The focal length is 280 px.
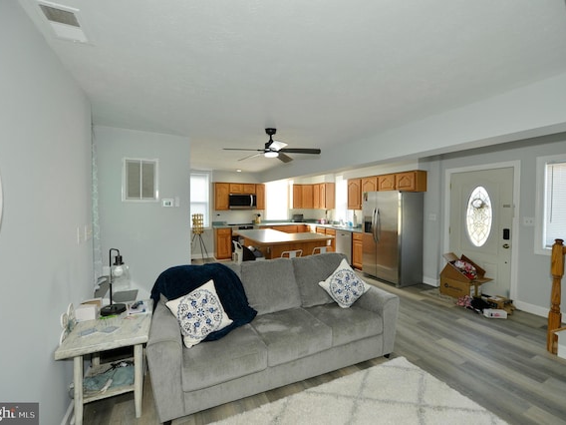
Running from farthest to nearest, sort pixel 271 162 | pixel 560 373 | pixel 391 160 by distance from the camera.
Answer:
pixel 271 162 → pixel 391 160 → pixel 560 373

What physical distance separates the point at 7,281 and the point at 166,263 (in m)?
2.95

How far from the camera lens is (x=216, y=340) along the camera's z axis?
2231 mm

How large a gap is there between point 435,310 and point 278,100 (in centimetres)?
360

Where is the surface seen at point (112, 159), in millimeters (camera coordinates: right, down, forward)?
(-2329, -727, 3839)

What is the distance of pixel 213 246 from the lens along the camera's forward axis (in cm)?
812

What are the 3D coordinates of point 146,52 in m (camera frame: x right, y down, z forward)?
(-0.94, -1.10, 1.93)

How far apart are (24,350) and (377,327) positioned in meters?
2.57

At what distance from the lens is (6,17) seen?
4.45ft

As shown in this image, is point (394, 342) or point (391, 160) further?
point (391, 160)

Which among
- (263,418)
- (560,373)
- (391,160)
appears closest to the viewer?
(263,418)

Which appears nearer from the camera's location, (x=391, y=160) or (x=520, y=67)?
(x=520, y=67)

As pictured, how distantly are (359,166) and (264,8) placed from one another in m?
3.39

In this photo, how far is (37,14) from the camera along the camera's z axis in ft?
5.16

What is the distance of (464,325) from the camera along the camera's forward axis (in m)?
3.48

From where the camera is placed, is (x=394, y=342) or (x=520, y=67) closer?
(x=520, y=67)

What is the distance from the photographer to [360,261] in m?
6.34

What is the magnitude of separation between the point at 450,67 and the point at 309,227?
6463mm

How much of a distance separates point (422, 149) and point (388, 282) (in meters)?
2.96

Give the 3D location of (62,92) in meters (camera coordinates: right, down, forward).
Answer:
(-1.65, -0.90, 2.11)

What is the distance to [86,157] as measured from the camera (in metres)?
2.77

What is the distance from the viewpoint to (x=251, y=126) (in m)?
3.72

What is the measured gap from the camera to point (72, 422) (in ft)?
6.58
